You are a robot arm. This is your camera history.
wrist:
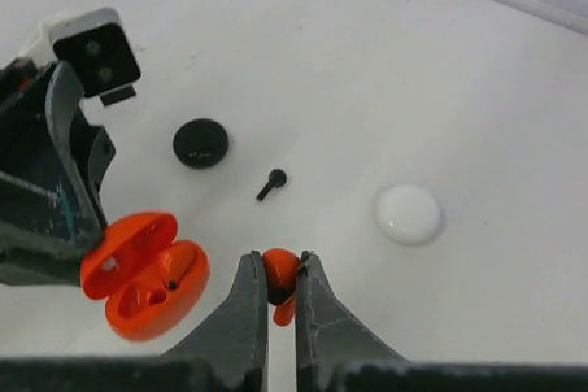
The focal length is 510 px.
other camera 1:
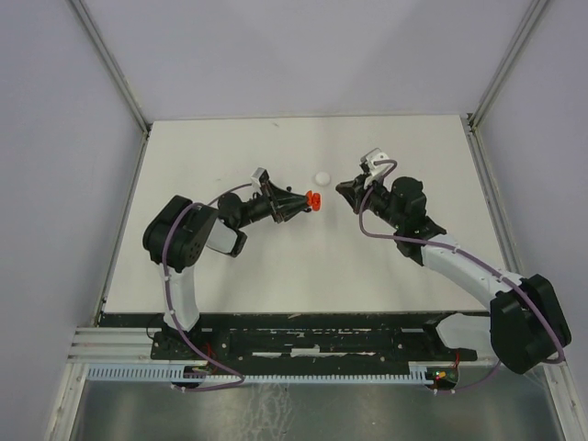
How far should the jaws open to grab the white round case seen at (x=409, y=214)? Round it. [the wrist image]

2 inches

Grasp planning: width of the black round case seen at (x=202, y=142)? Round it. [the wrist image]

2 inches

